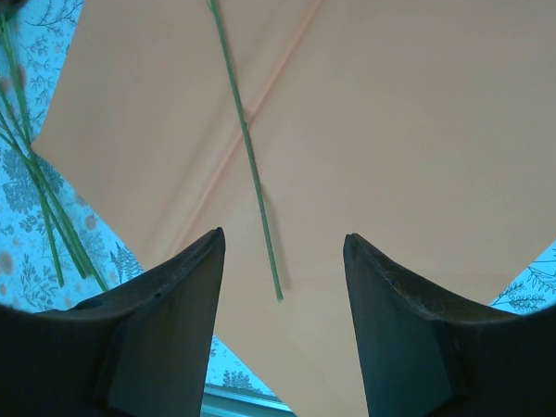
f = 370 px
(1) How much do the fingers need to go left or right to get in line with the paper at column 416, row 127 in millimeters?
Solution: 111 to the right
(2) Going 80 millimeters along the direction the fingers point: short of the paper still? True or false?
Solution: True
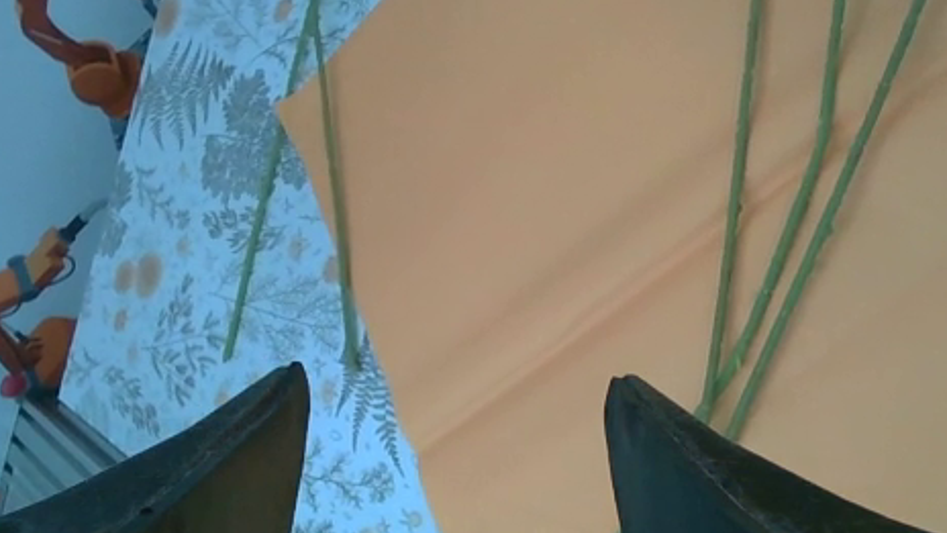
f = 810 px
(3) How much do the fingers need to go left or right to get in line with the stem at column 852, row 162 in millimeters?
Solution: 164 to the right
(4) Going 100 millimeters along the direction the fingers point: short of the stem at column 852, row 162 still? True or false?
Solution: True
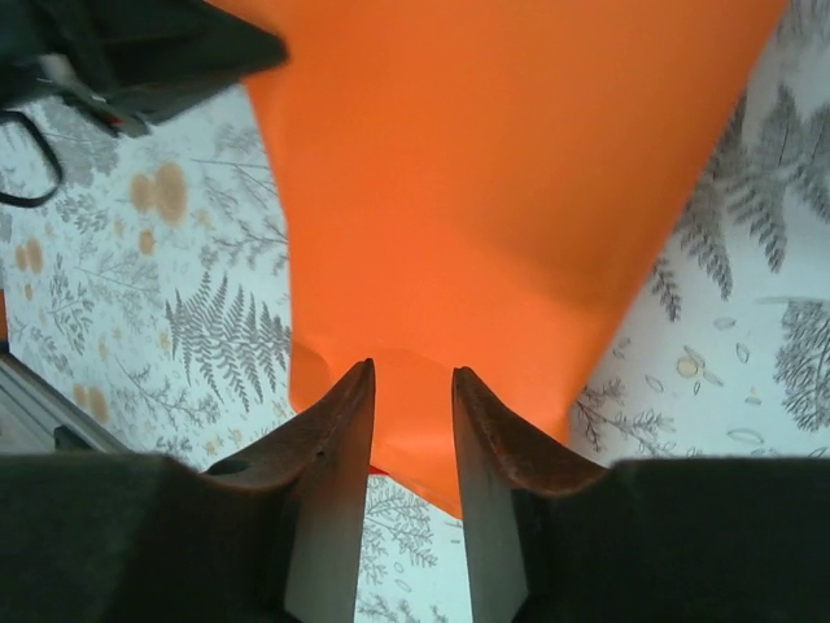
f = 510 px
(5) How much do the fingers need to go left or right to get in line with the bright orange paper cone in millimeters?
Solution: 30 to the right
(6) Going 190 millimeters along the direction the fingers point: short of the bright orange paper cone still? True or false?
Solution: False
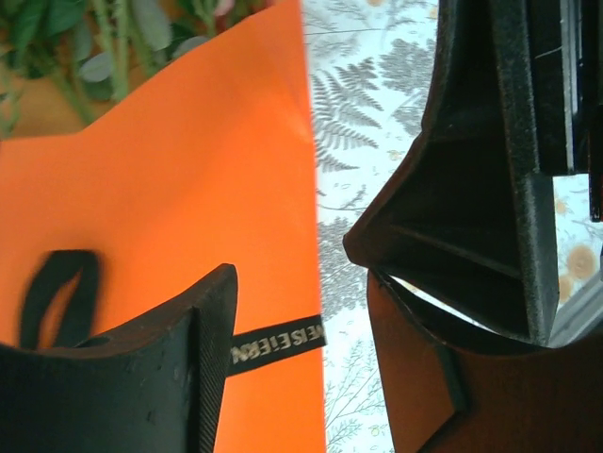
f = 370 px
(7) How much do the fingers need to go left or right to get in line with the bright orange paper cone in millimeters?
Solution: 80 to the left
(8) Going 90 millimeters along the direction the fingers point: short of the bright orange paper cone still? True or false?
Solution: True
